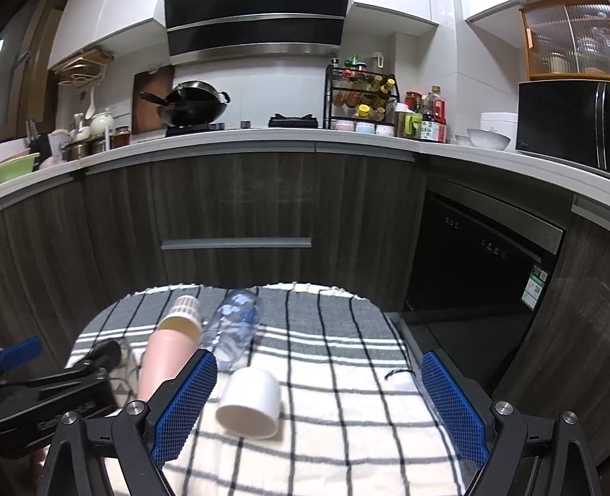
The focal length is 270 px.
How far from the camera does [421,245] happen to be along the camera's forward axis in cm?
93.7

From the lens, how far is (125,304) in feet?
1.555

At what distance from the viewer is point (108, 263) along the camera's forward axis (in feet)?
3.159

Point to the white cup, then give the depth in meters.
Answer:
(252, 402), 0.227 meters

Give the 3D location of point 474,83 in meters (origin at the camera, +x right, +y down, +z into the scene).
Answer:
(0.692, -0.726, 0.810)

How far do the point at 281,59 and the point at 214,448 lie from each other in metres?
1.571

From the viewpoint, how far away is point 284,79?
4.060 ft

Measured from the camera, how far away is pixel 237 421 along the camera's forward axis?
23.1cm

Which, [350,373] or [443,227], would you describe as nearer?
[350,373]

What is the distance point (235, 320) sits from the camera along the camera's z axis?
353 mm

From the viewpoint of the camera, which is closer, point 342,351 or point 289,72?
point 342,351

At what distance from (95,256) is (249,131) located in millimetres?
867

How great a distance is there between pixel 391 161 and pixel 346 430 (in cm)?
85.8

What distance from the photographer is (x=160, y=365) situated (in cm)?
26.3

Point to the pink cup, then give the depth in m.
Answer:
[164,361], 0.269 m

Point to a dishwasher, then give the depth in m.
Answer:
(480,256), 0.586 m

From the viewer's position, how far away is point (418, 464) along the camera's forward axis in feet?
0.655

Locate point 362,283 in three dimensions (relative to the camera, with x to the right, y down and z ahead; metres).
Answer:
(0.234, 0.144, 1.065)

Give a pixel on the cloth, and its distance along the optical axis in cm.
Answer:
(337, 413), 27.8 cm

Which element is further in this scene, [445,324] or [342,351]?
[445,324]

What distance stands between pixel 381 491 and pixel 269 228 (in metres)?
0.869
